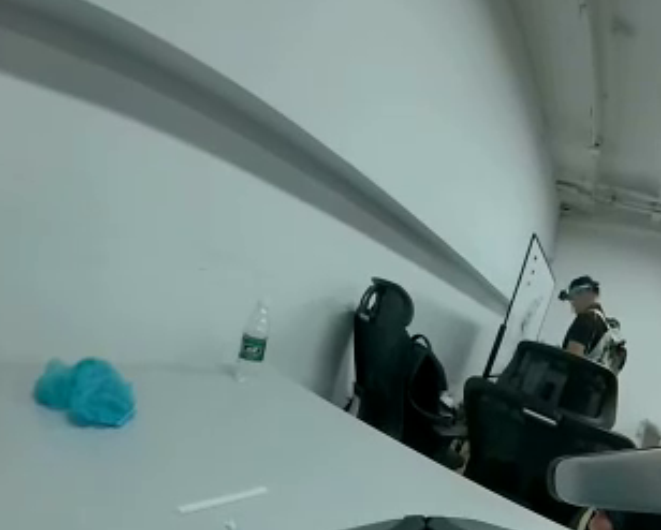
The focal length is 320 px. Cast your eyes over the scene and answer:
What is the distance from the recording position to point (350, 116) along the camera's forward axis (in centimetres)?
115.9

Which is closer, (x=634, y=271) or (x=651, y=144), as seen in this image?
(x=651, y=144)

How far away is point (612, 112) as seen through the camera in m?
2.248

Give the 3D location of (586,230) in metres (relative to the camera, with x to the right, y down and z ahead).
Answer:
(3.401, -0.703, 3.678)

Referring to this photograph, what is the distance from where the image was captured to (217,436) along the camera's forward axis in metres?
0.534

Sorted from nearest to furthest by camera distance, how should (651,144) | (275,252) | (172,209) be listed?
1. (172,209)
2. (275,252)
3. (651,144)

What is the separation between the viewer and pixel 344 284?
1.496m

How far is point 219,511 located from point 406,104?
1.480 m

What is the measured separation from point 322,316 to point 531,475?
3.395 feet

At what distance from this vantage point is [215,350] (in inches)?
42.83

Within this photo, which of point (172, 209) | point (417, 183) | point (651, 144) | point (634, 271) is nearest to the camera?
point (172, 209)

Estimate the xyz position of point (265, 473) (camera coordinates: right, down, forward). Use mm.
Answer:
(-121, 317, 450)

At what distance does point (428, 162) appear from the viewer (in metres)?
1.533

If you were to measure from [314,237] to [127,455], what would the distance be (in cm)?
102.8

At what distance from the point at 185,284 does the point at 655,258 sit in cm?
499.7

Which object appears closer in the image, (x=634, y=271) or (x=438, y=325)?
(x=438, y=325)

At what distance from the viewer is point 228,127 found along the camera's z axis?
1.028 m

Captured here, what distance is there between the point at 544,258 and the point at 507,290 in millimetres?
938

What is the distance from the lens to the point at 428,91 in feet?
4.677

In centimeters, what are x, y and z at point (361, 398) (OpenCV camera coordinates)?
(11.7, 55.9, 129.8)

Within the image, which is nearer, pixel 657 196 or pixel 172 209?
pixel 172 209

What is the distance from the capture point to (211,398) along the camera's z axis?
70.2cm

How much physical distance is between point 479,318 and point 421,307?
1.205m
